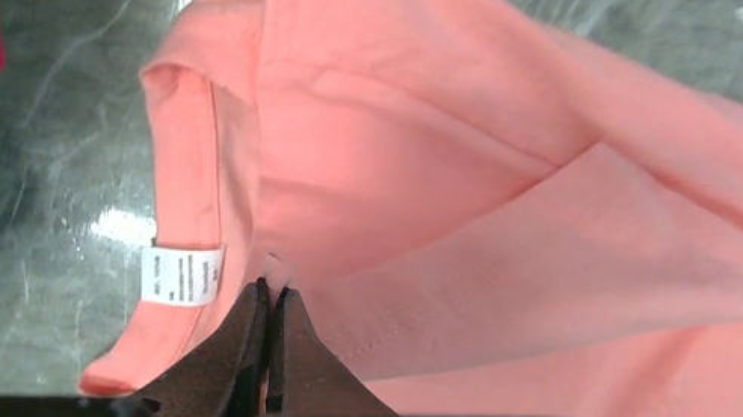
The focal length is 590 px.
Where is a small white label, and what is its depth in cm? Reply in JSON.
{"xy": [183, 278], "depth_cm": 25.5}
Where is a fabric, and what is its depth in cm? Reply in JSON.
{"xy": [518, 225], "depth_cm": 23.1}
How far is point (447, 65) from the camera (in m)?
0.225
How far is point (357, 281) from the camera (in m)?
0.234
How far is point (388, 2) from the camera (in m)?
0.220
